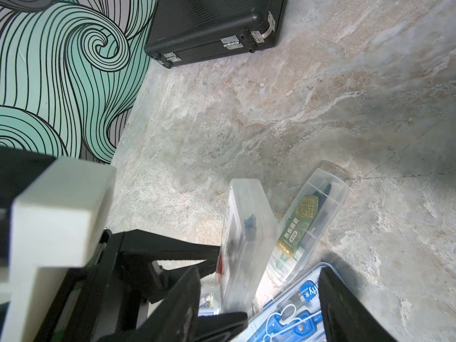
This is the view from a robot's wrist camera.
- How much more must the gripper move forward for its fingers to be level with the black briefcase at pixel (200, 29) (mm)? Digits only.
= 317
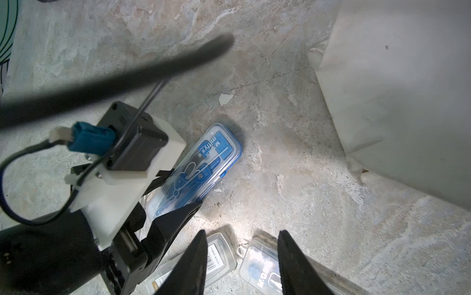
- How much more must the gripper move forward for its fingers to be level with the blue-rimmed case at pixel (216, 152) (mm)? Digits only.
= 114
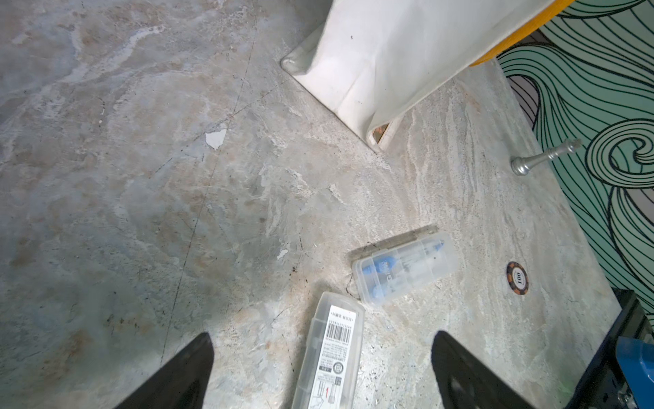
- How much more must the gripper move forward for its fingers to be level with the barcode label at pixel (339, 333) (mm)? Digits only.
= 59
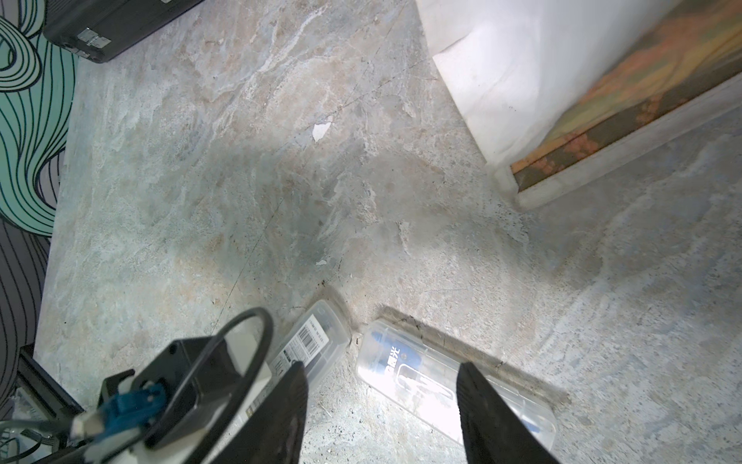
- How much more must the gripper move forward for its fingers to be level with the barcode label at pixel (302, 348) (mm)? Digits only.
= 94
